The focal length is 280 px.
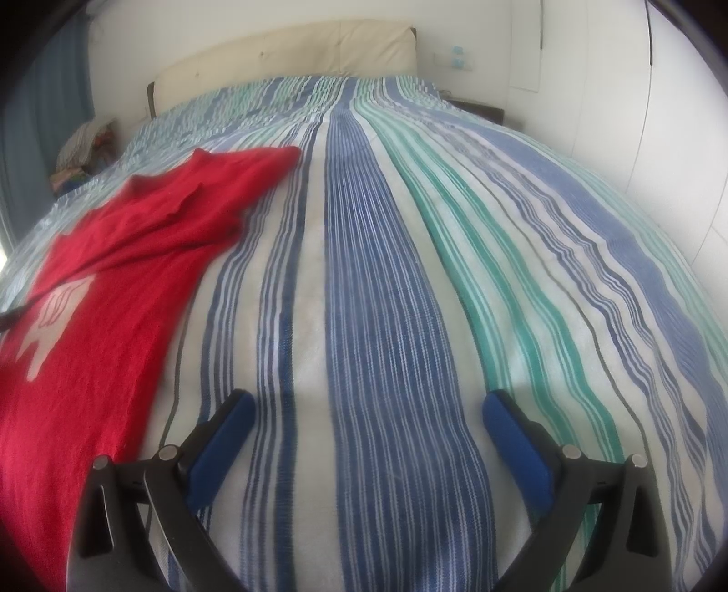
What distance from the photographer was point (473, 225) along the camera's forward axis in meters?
0.167

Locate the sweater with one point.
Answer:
(114, 283)

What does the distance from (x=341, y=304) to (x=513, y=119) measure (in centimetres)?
191.1

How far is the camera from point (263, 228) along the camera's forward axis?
17.4 cm

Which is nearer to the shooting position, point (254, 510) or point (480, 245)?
point (254, 510)

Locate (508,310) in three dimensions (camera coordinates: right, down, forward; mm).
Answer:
(67, -2, 120)

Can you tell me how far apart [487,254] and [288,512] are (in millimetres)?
156

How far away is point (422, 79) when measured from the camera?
104.6cm

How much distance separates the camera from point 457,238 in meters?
0.159

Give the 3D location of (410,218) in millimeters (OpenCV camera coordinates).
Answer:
(28, -62, 173)

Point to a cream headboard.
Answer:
(291, 50)

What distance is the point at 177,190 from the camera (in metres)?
0.232

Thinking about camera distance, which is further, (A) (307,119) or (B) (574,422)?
(A) (307,119)

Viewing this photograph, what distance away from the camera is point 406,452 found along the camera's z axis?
0.270 feet

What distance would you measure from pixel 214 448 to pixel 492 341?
0.110m

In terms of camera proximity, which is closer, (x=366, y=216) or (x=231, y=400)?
(x=231, y=400)

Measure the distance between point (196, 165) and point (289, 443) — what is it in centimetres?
34.3

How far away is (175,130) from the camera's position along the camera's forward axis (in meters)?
0.925

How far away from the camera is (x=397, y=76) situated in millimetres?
1016
